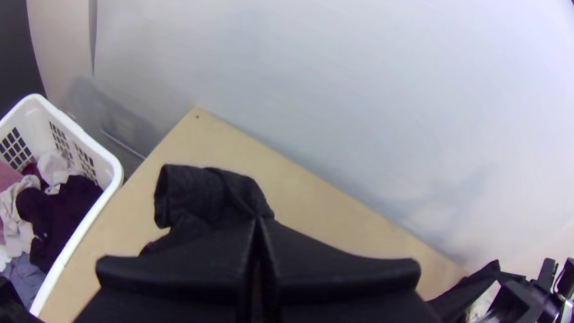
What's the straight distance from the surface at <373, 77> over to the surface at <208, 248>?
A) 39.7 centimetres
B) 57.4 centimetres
A
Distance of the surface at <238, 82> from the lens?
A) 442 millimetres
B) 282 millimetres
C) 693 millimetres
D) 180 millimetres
A
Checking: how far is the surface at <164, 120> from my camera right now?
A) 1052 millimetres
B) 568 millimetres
B
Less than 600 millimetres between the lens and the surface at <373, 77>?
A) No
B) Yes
B
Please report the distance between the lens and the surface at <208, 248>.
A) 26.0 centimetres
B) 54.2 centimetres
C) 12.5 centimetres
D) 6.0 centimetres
D
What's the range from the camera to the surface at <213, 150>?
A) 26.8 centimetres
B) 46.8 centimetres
B
